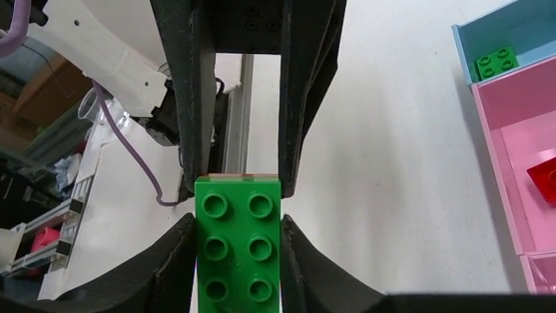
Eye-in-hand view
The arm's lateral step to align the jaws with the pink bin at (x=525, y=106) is 243 mm right.
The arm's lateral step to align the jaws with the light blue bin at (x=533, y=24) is 260 mm right.
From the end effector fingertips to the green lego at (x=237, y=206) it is 7 mm.
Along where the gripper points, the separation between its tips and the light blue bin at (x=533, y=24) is 255 mm.
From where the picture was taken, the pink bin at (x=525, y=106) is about 342 mm away.
